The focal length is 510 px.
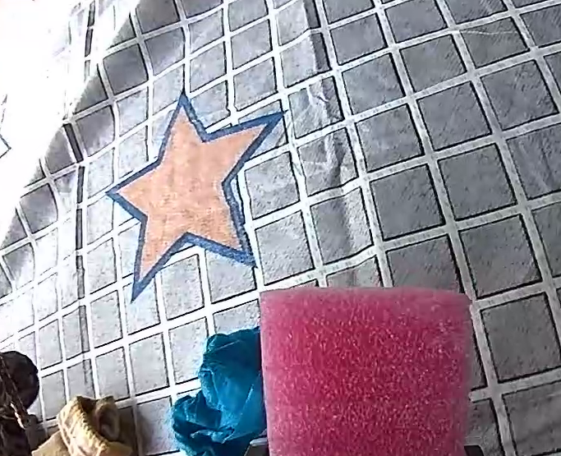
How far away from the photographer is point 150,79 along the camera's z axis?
41.3 centimetres

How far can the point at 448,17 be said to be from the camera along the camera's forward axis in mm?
286

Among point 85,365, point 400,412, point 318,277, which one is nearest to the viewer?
point 400,412

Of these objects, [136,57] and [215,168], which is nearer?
[215,168]

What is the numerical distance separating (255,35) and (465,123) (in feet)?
0.589

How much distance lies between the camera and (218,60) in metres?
0.375

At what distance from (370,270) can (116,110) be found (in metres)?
0.279

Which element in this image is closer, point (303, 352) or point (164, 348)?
point (303, 352)

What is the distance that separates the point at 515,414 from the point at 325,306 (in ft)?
0.527

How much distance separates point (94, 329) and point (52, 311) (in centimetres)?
6.3

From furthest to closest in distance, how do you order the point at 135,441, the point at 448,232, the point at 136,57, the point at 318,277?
1. the point at 136,57
2. the point at 135,441
3. the point at 318,277
4. the point at 448,232

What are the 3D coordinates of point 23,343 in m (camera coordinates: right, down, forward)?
(-0.237, 0.092, 0.412)

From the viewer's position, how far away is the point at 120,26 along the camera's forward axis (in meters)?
0.403

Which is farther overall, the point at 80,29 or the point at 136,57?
the point at 80,29

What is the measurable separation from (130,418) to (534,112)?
1.037ft

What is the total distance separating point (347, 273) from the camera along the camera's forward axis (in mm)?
271

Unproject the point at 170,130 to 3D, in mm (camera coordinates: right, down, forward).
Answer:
(-84, -76, 377)

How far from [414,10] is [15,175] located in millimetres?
414

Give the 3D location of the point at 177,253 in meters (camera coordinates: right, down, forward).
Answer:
(-0.070, 0.015, 0.336)

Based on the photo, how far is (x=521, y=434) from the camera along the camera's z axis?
199 millimetres

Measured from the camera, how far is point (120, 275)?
0.361 metres

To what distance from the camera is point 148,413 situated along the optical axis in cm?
31.4

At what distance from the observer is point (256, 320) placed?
11.47 inches
